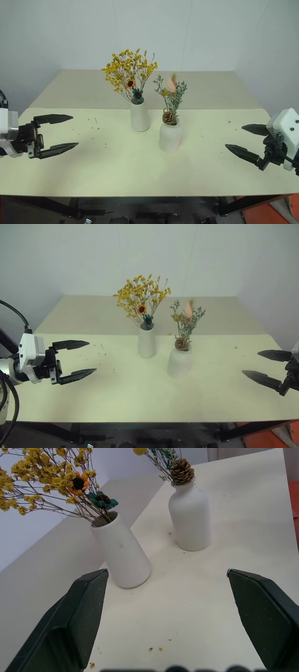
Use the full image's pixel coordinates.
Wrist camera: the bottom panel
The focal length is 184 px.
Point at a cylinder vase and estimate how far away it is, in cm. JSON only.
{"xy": [122, 557], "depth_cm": 31.4}
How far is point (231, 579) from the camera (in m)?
0.10
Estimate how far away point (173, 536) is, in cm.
44.2
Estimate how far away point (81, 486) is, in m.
0.23
